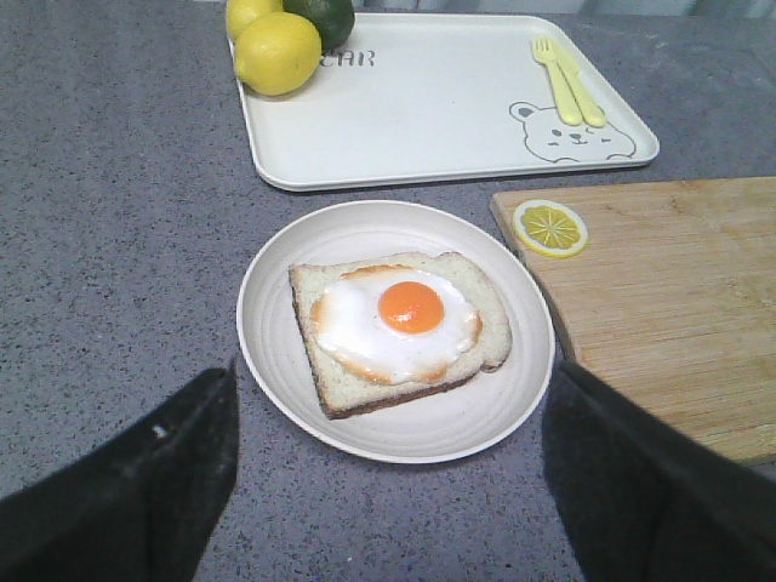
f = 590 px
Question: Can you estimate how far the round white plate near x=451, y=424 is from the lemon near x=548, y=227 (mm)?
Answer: 189 mm

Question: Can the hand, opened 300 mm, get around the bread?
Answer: yes

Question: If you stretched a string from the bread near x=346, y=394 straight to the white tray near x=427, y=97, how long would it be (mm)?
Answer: 351 mm

